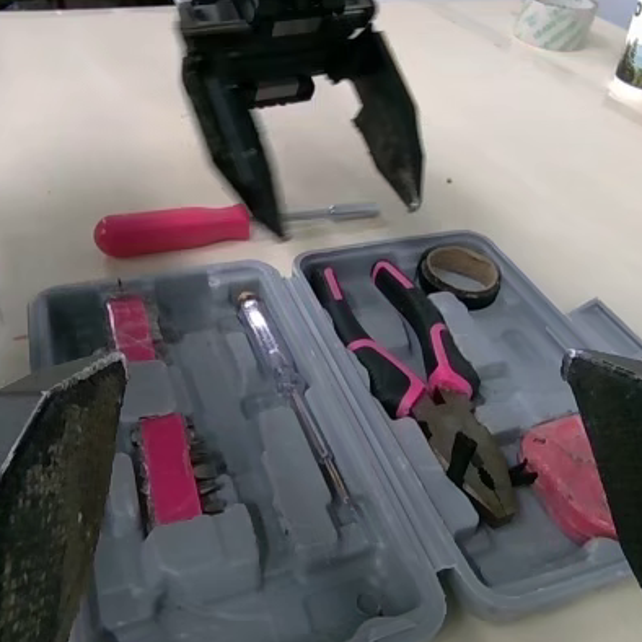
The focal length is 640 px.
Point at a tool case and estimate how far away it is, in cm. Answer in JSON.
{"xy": [214, 618], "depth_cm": 20.6}
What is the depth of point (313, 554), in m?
0.218
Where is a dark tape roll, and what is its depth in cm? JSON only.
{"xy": [450, 259], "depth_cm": 33.9}
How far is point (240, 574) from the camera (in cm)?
21.0
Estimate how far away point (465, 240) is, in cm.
35.0
